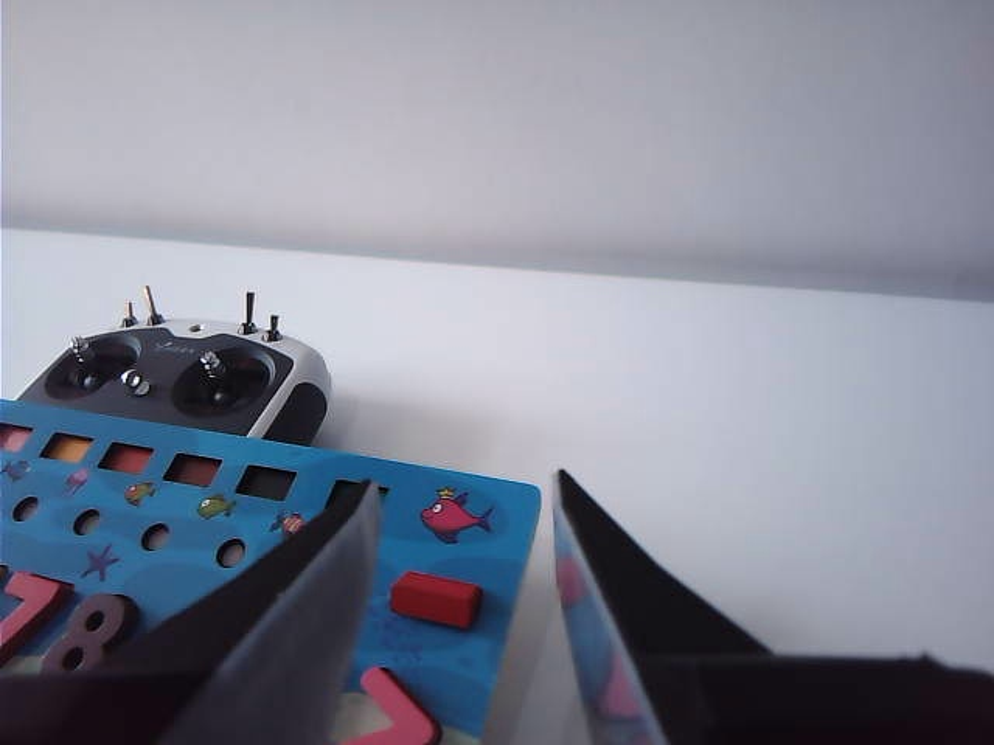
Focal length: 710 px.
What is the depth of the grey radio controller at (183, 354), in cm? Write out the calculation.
Real size ≈ 14.8 cm
Opposite edges: (78, 338), (330, 377)
Apparent size = √((330 − 78)² + (377 − 338)²) = 255 px
Depth = focal length × real size ÷ apparent size = 710 × 14.8 ÷ 255 = 41.2 cm
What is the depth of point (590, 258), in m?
0.57
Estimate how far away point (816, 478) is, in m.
0.36
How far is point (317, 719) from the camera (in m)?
0.11
